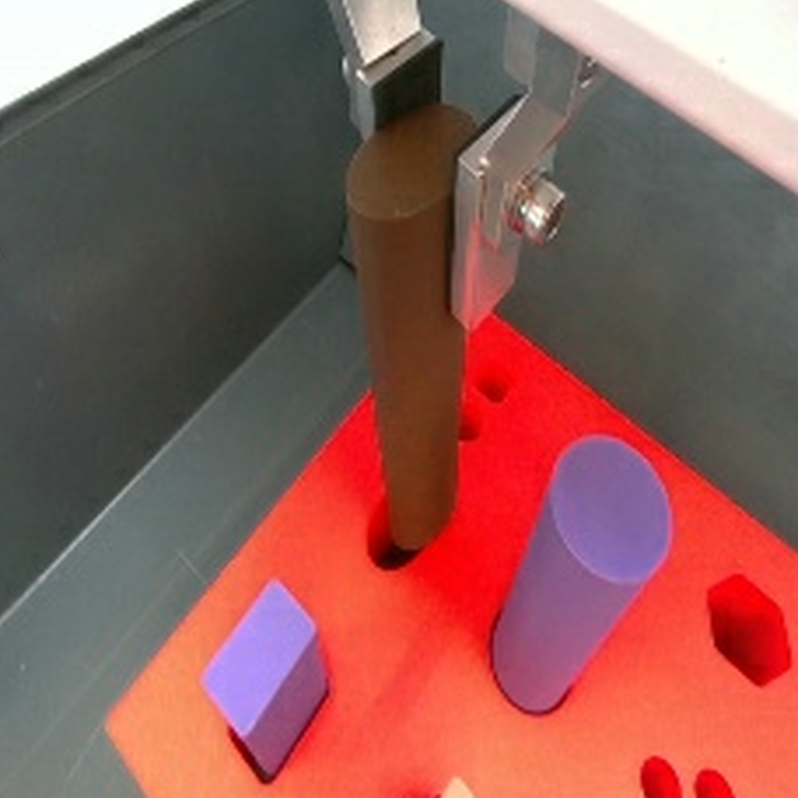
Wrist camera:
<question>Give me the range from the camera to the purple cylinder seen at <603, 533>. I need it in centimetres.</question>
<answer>about 14.2 centimetres</answer>
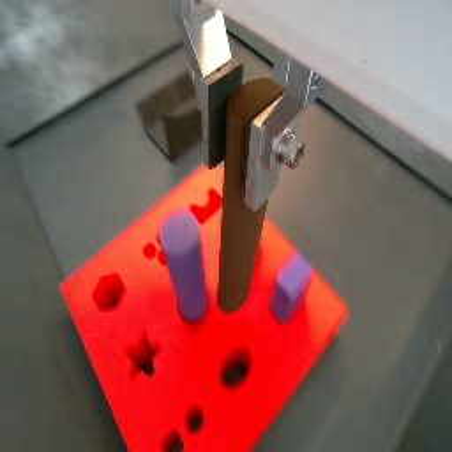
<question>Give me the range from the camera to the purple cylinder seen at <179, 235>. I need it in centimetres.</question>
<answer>about 22.0 centimetres</answer>
